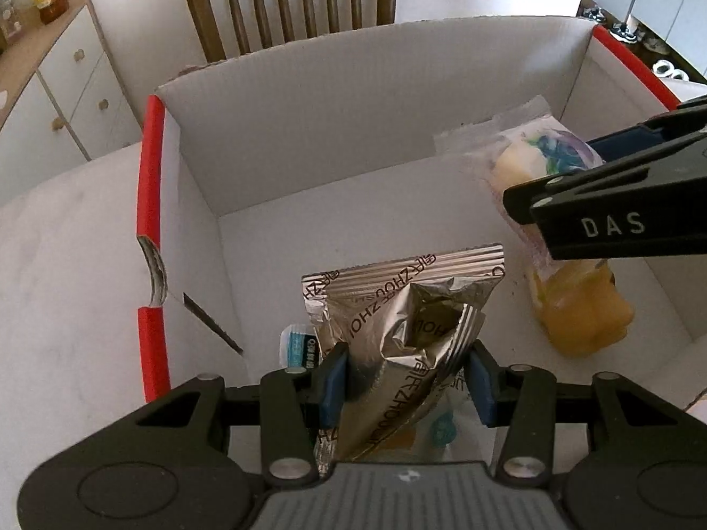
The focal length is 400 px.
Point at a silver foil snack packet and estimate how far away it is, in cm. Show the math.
Location: (407, 317)
Edge pixels: (401, 259), (426, 411)
Apparent size = sqrt((426 - 401)^2 + (411 - 259)^2) = 154 px
Actual size ≈ 5.6 cm
Depth = focal length * actual size / apparent size = 400 * 5.6 / 154 = 14.5 cm
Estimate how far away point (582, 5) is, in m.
2.193
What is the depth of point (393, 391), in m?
0.128
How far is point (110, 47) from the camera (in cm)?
64.0
